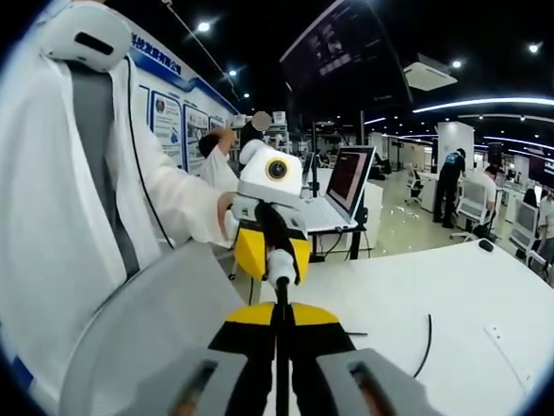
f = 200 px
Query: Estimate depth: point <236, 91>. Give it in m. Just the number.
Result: 3.781
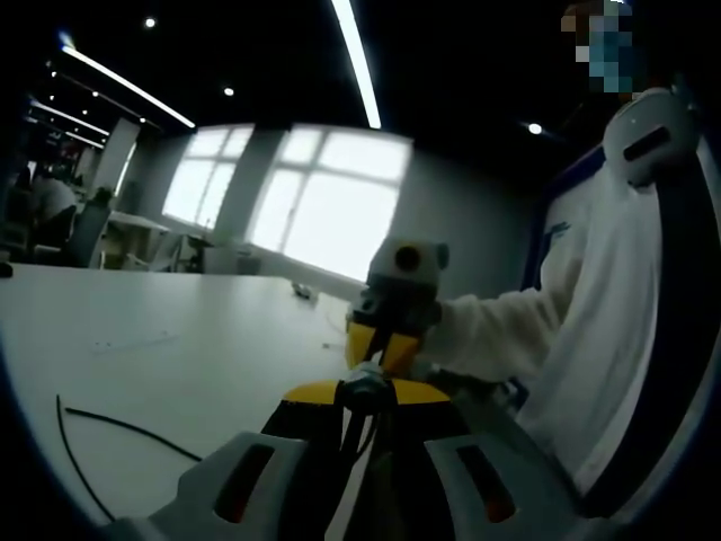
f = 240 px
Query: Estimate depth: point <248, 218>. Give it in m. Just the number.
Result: 2.702
